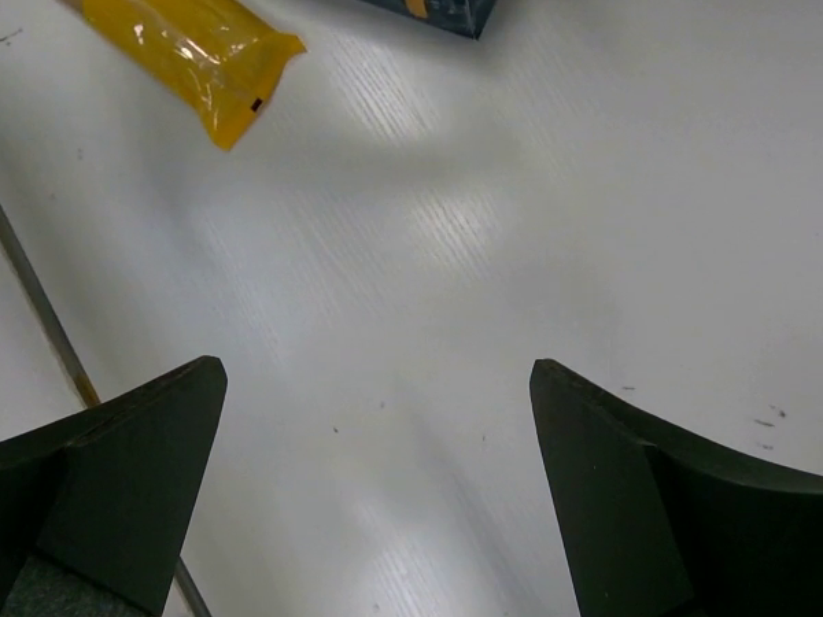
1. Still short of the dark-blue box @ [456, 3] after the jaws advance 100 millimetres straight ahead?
Yes.
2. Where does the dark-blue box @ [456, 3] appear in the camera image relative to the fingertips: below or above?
Above.
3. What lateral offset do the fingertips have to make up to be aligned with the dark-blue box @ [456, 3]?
4.0 centimetres right.
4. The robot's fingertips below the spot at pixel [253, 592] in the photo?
No.
